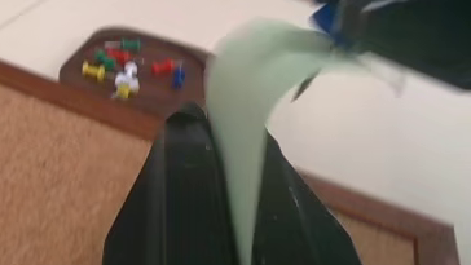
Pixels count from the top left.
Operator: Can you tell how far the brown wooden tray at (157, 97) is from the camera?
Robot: 0.289 metres
